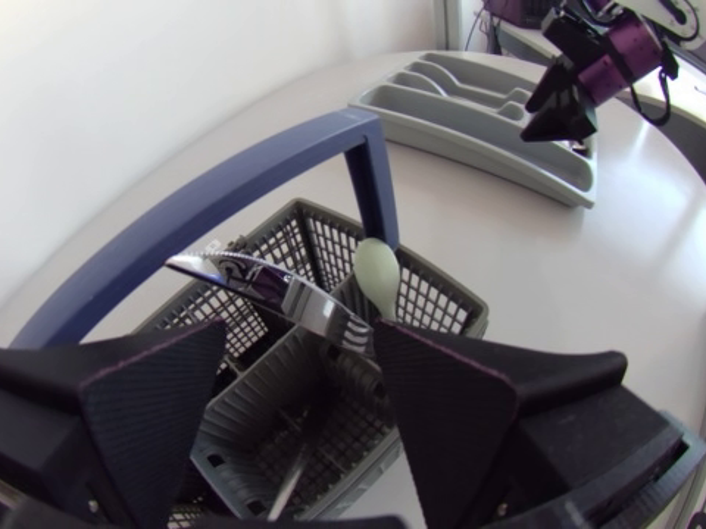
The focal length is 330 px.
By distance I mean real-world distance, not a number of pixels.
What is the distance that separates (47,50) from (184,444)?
56.0 centimetres

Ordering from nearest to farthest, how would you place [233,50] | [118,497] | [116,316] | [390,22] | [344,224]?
[118,497], [344,224], [116,316], [233,50], [390,22]

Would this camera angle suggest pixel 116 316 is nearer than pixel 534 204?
Yes

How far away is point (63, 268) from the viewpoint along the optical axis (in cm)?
37.2

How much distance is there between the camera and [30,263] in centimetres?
37.1

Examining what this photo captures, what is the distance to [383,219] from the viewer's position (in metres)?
0.158

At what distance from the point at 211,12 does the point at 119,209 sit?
1.303ft

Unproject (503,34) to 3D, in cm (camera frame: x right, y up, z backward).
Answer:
(60.4, 82.0, -93.1)

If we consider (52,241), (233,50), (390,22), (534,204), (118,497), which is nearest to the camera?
(118,497)

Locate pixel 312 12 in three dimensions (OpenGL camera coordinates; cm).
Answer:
(-7.0, 58.2, -60.9)

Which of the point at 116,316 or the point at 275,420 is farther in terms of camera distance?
the point at 116,316

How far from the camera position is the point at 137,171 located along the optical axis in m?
0.487

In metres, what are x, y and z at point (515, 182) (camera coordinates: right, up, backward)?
(0.212, 0.099, -0.384)

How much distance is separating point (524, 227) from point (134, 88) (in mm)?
608

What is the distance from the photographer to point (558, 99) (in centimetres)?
24.7

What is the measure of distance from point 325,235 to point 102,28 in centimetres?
50.0

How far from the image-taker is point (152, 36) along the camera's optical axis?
0.381m

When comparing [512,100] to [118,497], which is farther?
[512,100]

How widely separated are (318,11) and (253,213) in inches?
22.81

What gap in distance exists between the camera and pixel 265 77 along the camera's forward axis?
2.000 ft

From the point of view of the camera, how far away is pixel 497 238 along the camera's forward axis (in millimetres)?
336

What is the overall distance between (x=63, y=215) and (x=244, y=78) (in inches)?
17.37

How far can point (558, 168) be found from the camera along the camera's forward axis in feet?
1.259
